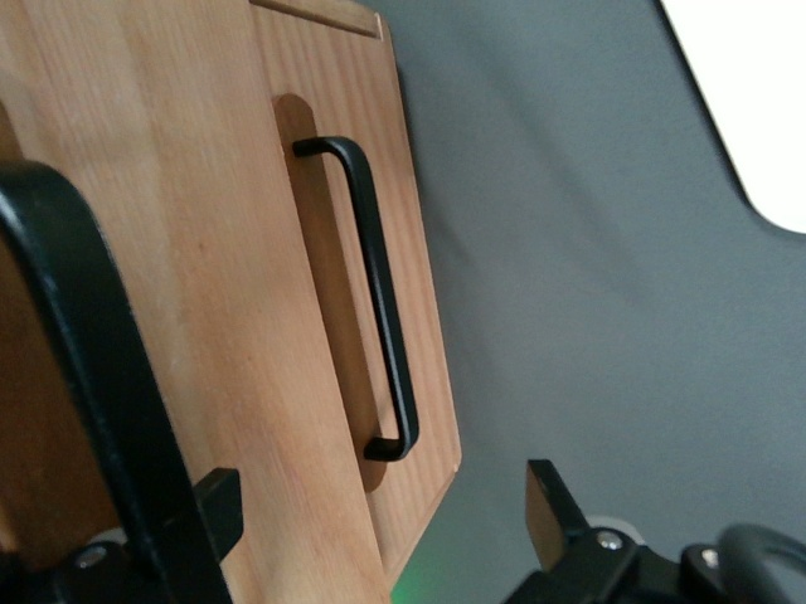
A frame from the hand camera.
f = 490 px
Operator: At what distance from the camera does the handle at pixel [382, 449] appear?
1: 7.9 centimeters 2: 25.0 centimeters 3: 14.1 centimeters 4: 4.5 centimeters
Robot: 2
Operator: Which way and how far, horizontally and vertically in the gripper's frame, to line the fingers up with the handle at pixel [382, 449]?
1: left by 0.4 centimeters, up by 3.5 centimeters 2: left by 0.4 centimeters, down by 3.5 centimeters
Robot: 2
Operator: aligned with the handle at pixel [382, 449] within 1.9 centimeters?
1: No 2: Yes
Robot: 1
